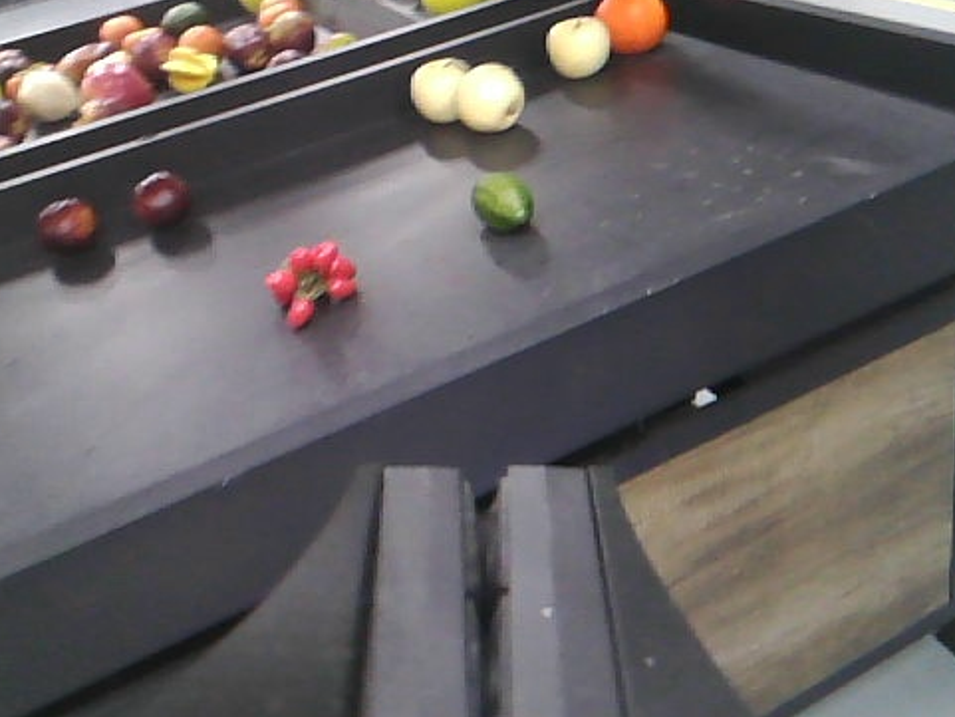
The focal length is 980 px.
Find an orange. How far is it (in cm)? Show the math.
Location: (634, 12)
Edges: (609, 27), (662, 1)
Apparent size = sqrt((662 - 609)^2 + (27 - 1)^2) = 59 px
Real size: about 7.9 cm
Depth = focal length * real size / apparent size = 980 * 7.9 / 59 = 131.2 cm
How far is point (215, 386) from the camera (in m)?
0.830
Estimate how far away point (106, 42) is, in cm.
184.3
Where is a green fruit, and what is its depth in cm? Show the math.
Location: (501, 193)
Edges: (473, 202), (533, 202)
Apparent size = 533 - 473 = 60 px
Real size: about 6.1 cm
Depth = focal length * real size / apparent size = 980 * 6.1 / 60 = 99.6 cm
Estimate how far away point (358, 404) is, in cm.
64.4
